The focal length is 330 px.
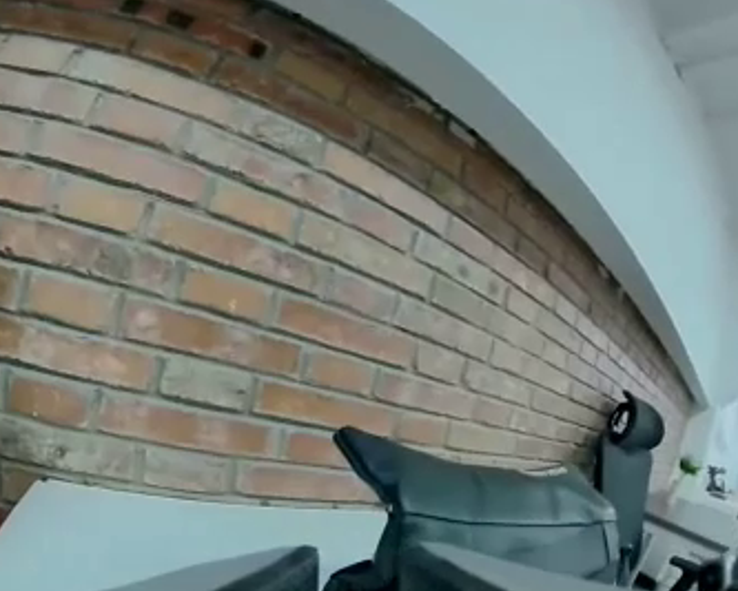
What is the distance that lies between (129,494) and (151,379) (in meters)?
0.153

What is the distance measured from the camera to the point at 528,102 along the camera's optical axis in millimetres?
495

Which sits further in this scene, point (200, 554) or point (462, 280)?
point (462, 280)

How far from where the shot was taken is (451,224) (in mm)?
592

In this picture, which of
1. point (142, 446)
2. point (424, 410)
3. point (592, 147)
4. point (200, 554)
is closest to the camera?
point (200, 554)

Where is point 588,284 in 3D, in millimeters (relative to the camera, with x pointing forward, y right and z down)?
(839, 592, -56)

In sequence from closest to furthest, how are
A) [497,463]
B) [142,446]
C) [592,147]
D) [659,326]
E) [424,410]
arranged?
[142,446], [424,410], [592,147], [497,463], [659,326]

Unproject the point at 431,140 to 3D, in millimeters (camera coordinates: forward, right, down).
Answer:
(580, 104, -271)

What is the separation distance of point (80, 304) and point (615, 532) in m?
0.617

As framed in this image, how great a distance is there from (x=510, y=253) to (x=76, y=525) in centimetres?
81.4

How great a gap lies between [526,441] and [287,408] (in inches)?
23.20

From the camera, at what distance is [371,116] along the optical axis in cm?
52.6

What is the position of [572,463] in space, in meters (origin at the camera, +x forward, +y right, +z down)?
(0.824, 0.625, 0.473)

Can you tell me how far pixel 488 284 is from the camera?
634 mm

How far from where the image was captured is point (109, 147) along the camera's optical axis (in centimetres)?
34.9

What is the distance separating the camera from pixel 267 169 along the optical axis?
17.44 inches

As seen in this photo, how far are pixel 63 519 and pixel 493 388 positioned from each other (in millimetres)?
719

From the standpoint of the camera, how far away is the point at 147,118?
37.2 cm

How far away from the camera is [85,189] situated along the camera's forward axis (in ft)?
1.091

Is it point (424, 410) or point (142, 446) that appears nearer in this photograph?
point (142, 446)

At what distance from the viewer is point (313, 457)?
0.440m
